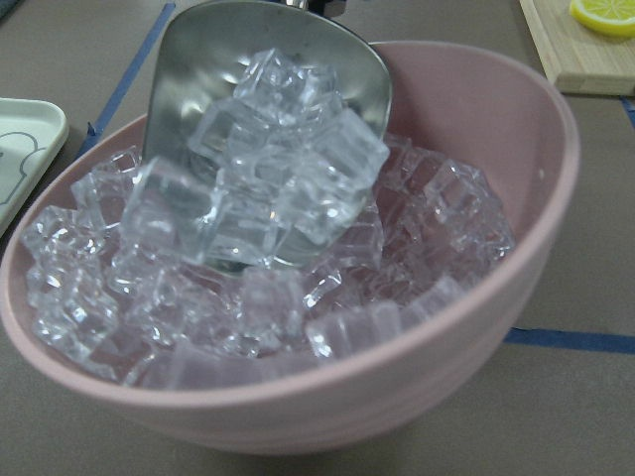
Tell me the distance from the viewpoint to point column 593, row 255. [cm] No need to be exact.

27cm.

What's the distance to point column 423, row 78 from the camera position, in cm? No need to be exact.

23cm.

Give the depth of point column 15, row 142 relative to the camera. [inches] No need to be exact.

13in.

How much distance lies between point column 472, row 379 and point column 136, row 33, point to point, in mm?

395mm.

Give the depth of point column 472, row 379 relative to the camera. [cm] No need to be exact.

23cm.

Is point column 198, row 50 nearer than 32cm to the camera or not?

Yes.

